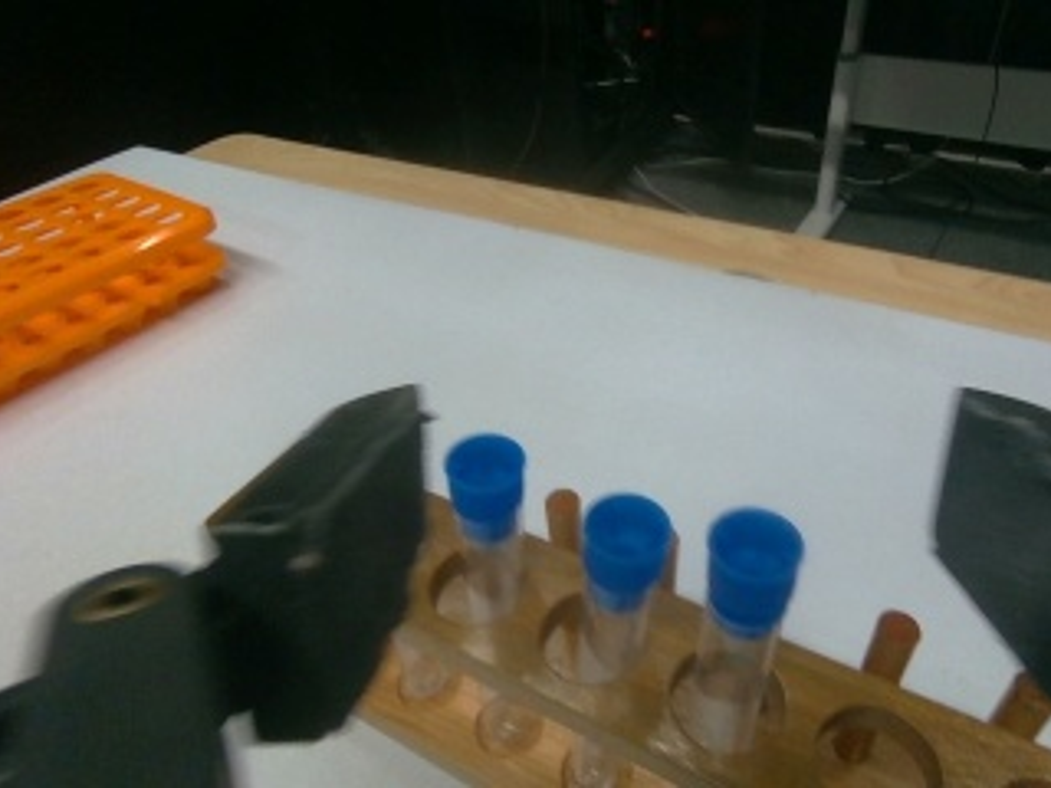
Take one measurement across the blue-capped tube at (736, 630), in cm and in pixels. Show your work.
Physical size ≈ 1.3 cm
Edge pixels: (704, 623), (778, 641)
Size in pixels = √((778 − 704)² + (641 − 623)²) = 76 px
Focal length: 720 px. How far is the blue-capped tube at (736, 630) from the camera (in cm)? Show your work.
Distance from the camera = focal length × physical size ÷ size in pixels = 720 × 1.3 ÷ 76 = 12.3 cm
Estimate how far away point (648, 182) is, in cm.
200.9
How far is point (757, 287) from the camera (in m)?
0.413
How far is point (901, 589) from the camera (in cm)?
25.7
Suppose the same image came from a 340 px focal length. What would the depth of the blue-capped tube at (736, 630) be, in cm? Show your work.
Distance from the camera = focal length × physical size ÷ size in pixels = 340 × 1.3 ÷ 76 = 5.8 cm
